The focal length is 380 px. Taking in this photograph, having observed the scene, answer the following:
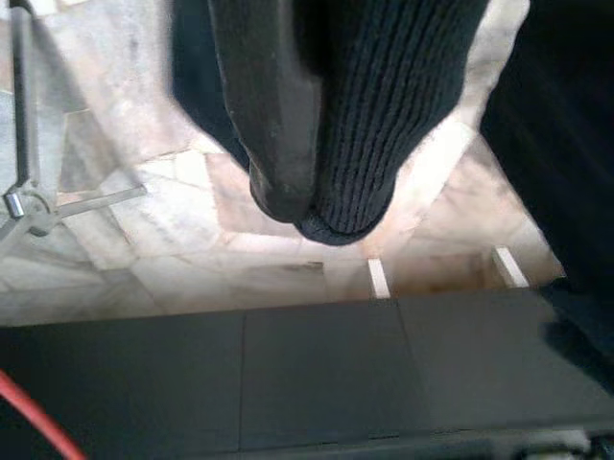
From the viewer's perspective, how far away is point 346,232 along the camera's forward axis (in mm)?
86

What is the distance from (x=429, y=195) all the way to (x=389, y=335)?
377 millimetres

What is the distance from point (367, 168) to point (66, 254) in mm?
1168

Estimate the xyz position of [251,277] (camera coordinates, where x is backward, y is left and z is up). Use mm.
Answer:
(-1164, 171, -136)

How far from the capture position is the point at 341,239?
0.293ft

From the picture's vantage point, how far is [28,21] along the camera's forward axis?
0.631 metres

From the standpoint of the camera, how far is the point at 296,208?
0.081 meters

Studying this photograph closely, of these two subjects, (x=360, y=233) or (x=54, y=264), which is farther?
(x=54, y=264)

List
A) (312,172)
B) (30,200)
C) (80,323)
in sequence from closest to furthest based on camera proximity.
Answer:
(312,172) < (30,200) < (80,323)

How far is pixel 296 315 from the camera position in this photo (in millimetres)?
900

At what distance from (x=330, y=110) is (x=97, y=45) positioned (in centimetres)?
78.1

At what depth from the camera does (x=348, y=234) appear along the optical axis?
87 millimetres

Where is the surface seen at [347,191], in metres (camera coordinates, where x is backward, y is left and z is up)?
(-0.073, -0.008, 0.008)

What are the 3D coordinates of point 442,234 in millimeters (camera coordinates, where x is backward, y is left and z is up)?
(-1096, -388, -5)

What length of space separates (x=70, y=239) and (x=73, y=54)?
500 millimetres

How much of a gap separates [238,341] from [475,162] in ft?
2.319

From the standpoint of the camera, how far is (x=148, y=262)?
1.073 m

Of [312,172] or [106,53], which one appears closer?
[312,172]

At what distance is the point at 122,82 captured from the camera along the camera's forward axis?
72.2cm

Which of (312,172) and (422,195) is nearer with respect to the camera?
(312,172)

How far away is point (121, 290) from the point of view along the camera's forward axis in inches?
45.22

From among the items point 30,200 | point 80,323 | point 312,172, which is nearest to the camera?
point 312,172

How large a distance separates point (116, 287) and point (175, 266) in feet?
0.676
